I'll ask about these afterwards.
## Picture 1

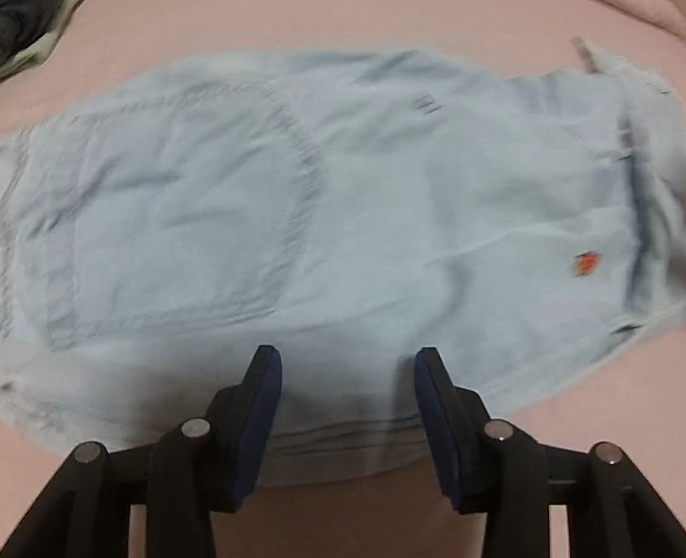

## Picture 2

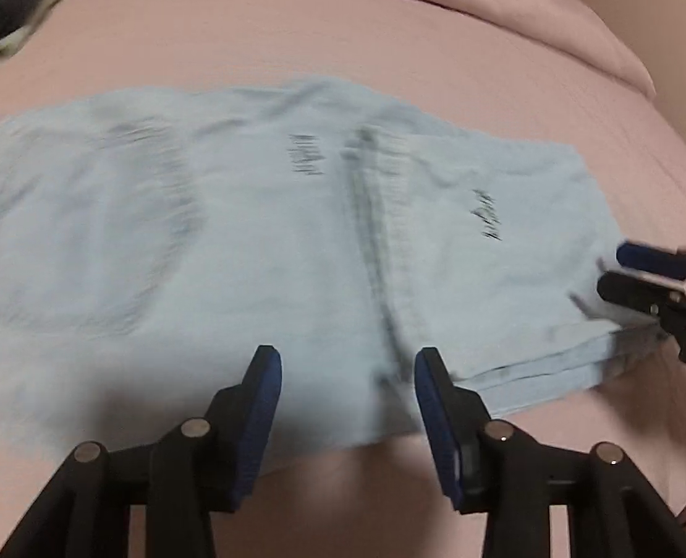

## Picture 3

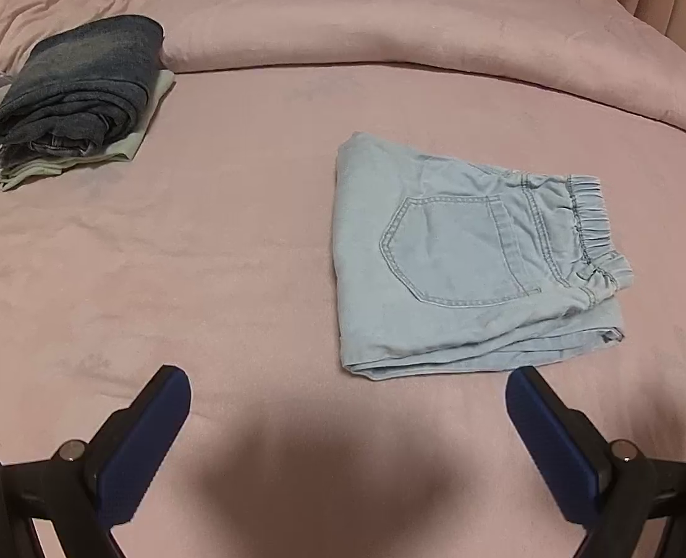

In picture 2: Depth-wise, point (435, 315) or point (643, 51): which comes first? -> Point (435, 315)
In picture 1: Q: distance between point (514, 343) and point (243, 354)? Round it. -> 10 cm
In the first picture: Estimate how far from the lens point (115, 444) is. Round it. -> 11 cm
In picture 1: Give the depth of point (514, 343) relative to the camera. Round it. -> 14 cm
